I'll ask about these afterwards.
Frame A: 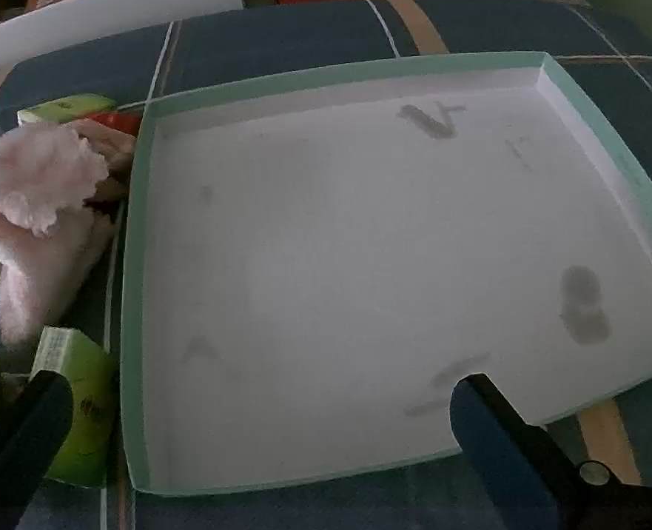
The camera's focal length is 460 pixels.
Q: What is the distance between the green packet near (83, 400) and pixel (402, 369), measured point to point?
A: 137 millimeters.
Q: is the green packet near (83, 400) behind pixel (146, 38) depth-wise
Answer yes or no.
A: No.
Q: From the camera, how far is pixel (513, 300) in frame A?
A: 214 millimeters.
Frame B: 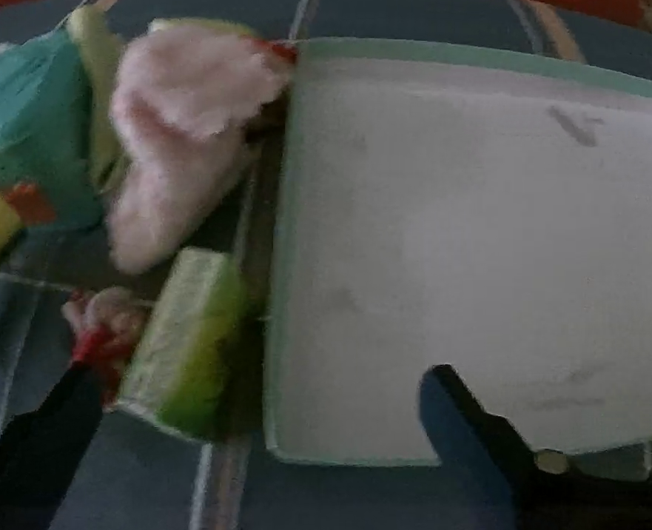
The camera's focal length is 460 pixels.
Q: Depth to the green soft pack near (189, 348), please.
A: 141 millimeters.
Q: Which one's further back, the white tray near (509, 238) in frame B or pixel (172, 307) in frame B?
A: The white tray near (509, 238) in frame B.
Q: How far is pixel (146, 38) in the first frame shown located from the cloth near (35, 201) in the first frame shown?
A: 289 millimeters.
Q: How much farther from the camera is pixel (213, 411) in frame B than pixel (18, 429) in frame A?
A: 95 millimeters.
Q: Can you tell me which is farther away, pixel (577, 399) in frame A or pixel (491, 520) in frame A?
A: Pixel (577, 399) in frame A.
